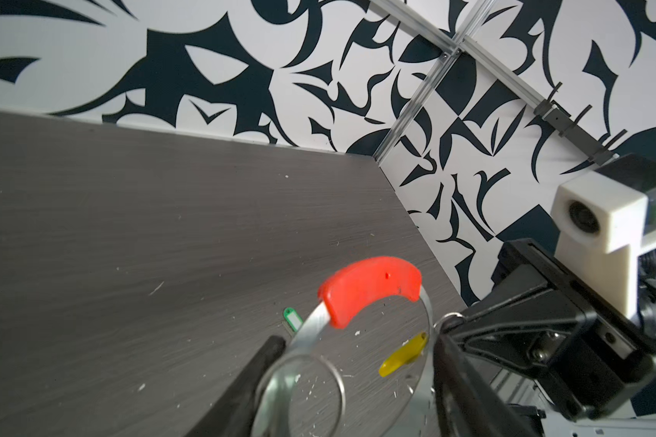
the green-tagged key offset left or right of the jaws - left 0.108 m
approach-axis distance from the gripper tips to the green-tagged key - 0.258 m
